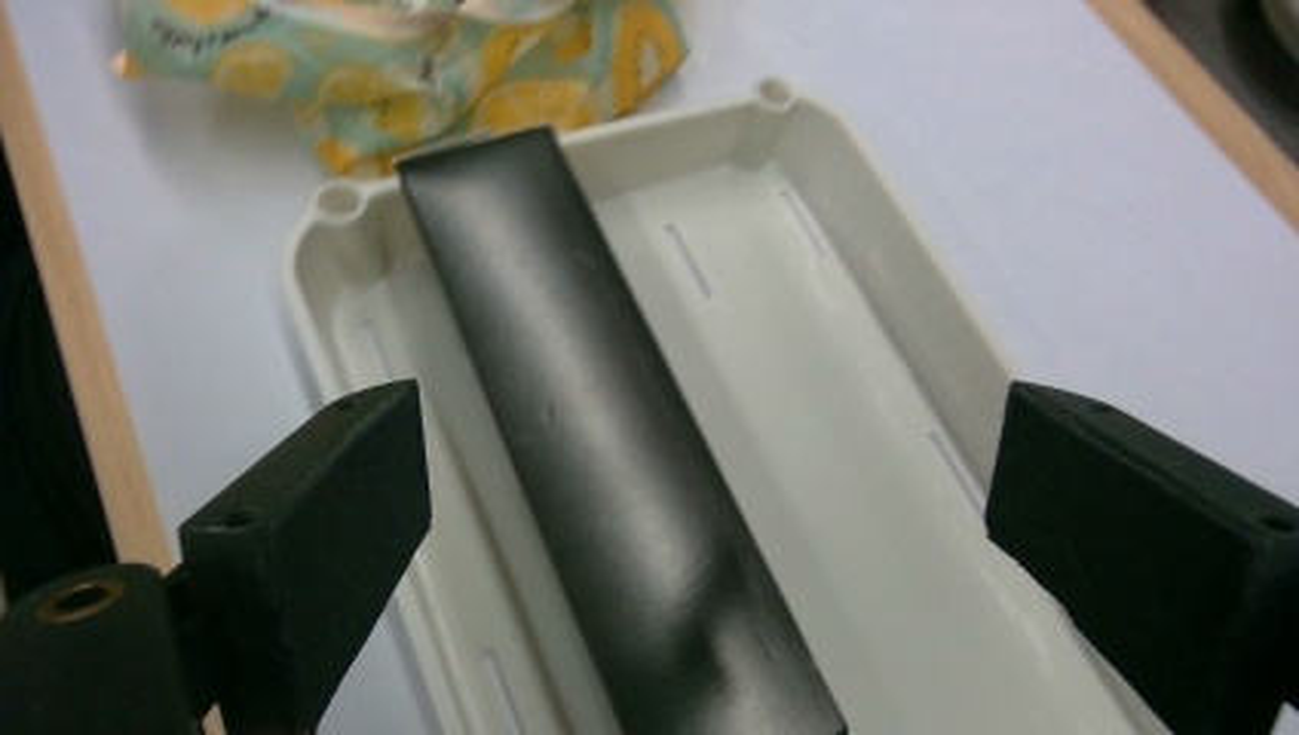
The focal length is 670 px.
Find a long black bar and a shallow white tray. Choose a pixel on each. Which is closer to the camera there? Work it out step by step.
Long black bar: pixel (614, 430), depth: about 16.7 cm
Shallow white tray: pixel (859, 292), depth: about 26.5 cm
Compare the depths: 16.7 < 26.5
Answer: long black bar
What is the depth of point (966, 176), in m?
0.305
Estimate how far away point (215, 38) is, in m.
0.202
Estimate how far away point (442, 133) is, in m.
0.232
